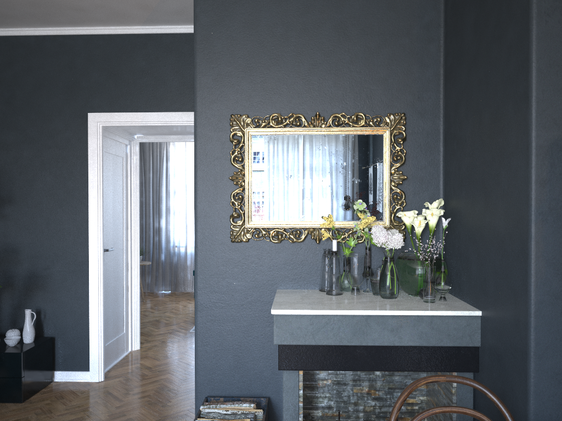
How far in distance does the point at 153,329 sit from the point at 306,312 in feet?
13.5

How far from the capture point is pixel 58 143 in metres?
4.14

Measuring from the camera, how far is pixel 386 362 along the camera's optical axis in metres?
2.35

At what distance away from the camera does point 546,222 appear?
1.81 metres

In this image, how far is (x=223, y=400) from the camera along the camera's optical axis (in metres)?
2.91

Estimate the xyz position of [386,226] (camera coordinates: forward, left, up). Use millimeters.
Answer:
(2884, -623, -50)

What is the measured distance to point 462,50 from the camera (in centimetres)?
257

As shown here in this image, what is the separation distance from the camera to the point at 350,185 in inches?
114

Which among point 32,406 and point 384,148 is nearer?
point 384,148

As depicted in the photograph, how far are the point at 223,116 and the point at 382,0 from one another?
1.18 metres

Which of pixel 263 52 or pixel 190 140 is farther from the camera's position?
pixel 190 140

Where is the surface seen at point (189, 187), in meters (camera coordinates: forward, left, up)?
(8.69, 1.64, 0.55)

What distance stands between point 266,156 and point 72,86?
2204 millimetres

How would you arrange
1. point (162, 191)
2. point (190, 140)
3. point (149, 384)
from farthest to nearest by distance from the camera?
point (162, 191) → point (190, 140) → point (149, 384)

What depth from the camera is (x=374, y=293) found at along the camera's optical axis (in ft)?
8.94

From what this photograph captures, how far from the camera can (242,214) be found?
9.56 ft

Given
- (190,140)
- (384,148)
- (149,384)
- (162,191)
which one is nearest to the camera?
(384,148)

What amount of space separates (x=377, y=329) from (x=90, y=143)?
2955 millimetres

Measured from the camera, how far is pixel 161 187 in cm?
874

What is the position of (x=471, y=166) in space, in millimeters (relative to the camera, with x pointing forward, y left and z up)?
(2428, -952, 259)

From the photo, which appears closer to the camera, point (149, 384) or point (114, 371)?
point (149, 384)

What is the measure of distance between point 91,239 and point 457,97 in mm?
3062

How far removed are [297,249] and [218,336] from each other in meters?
0.72
